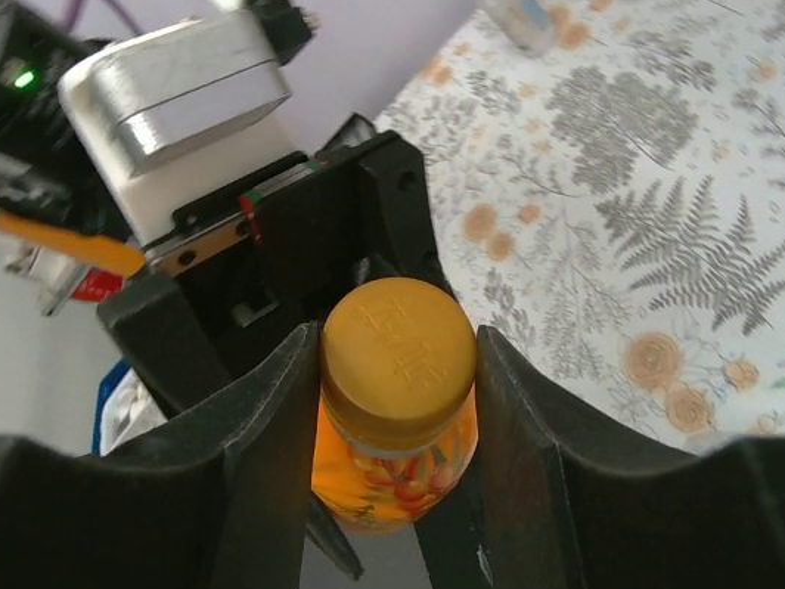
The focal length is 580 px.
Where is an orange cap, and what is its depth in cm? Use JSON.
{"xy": [397, 344], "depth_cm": 13.4}
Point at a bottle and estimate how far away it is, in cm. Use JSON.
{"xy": [397, 425], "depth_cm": 12.8}
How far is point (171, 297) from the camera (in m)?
0.158
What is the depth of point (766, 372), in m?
0.349
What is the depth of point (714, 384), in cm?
36.6
